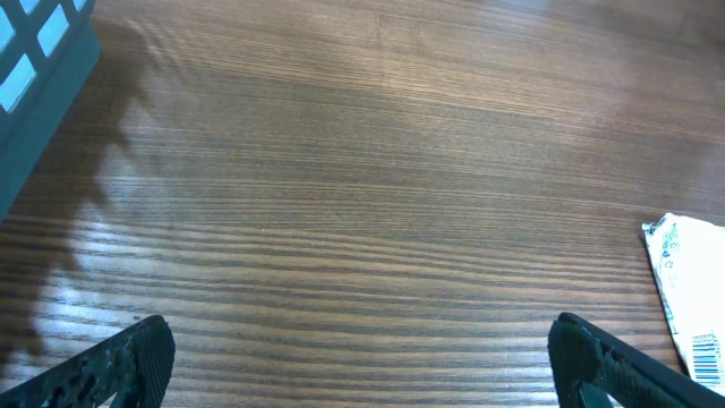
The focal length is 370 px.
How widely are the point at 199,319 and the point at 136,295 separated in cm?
3.3

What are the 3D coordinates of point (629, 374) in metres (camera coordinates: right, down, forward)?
(0.049, 0.031, 0.067)

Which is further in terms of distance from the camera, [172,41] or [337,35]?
[337,35]

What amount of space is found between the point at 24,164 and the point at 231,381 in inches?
6.06

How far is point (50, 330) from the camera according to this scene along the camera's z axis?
16.2cm

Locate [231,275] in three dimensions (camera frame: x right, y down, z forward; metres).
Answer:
(-0.069, 0.037, 0.191)

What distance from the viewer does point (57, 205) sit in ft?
0.618

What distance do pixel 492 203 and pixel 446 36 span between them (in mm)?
177

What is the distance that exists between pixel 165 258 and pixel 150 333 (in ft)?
0.380

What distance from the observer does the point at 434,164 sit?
258 mm

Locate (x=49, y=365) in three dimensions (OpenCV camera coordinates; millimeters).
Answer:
(-135, 69, 156)

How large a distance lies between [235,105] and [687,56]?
1.676 feet

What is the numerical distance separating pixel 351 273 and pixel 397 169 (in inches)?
3.21

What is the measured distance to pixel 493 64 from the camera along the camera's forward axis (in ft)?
1.094

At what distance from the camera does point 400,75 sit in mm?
297

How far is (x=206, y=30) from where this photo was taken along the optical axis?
0.904ft

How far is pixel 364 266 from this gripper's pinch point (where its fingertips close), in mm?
114

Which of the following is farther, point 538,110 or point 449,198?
point 538,110

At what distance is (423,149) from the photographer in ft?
0.864

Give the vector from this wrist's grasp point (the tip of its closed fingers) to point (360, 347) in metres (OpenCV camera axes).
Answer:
(-0.001, 0.039, 0.092)

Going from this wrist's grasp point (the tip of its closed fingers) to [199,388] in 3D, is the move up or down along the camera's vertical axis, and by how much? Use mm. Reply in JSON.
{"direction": "down", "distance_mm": 48}

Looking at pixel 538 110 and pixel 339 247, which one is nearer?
pixel 339 247

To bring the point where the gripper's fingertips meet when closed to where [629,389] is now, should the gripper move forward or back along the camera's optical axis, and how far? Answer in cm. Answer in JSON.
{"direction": "back", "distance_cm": 2.9}

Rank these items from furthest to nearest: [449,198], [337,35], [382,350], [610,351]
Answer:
[337,35]
[449,198]
[382,350]
[610,351]

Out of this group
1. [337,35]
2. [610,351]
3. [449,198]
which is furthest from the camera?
[337,35]

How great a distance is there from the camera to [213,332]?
17.6 cm

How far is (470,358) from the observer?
0.646 ft
